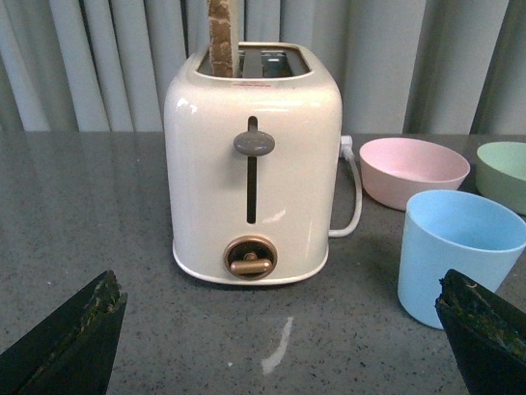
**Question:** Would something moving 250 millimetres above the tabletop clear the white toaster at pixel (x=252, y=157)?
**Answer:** yep

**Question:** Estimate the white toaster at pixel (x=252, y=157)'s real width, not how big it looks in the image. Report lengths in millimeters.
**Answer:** 117 millimetres

